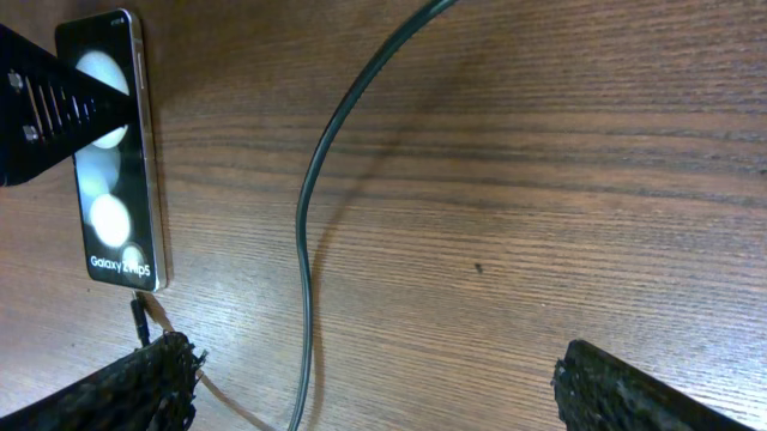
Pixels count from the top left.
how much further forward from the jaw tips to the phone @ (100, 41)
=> Looks like 17.2 centimeters.
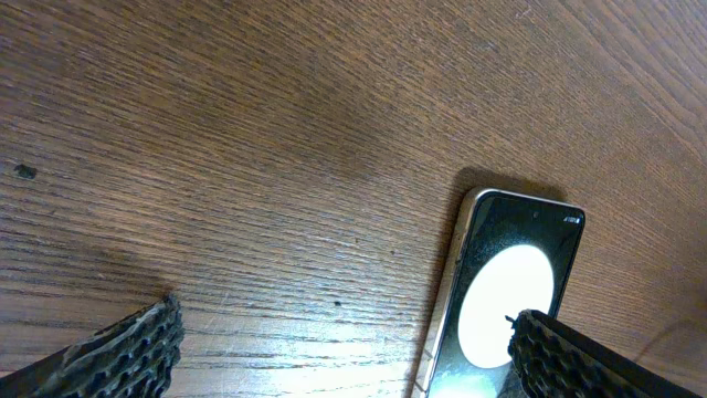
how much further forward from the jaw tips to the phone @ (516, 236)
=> Looks like 5.5 centimeters.
